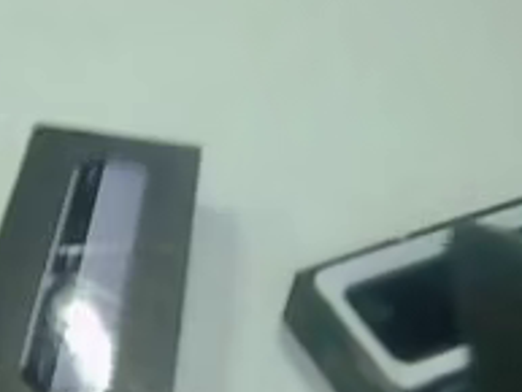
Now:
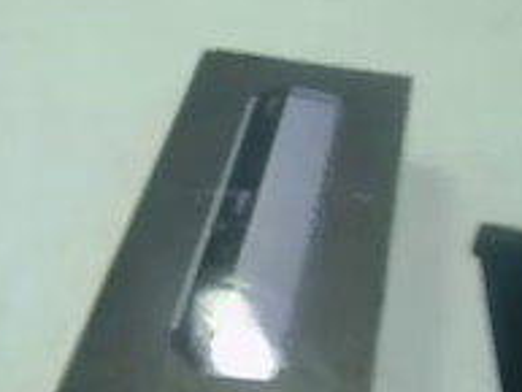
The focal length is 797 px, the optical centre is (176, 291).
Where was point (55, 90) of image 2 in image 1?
out of view
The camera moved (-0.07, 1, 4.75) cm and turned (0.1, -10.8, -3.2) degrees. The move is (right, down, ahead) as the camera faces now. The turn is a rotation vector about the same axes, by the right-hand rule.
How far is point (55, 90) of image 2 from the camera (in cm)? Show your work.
Match in image 1: out of view, so can't triangulate
Depth by eye ≈ 23.9 cm
